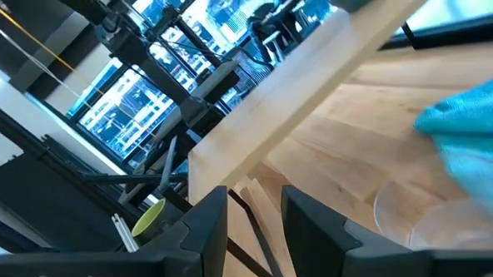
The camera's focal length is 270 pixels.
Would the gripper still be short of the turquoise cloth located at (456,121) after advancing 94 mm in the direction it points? Yep.
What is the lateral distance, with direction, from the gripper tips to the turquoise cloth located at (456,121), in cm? 21.0 right
